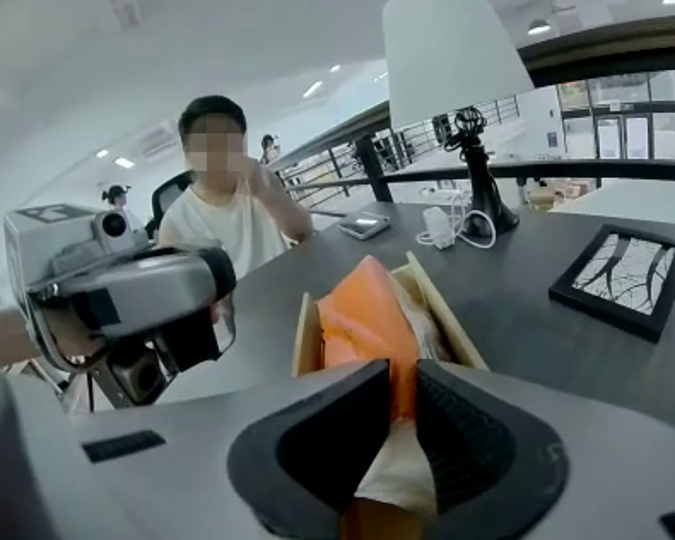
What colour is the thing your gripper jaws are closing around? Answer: The thing between your gripper jaws is mostly orange.
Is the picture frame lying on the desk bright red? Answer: No, the picture frame lying on the desk is black.
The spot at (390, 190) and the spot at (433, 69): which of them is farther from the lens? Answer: The spot at (390, 190)
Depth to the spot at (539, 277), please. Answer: 23.0 cm
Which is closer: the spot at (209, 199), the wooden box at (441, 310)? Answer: The wooden box at (441, 310)
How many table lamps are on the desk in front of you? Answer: There is one table lamp on the desk.
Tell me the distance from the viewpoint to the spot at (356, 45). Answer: 313.9 cm
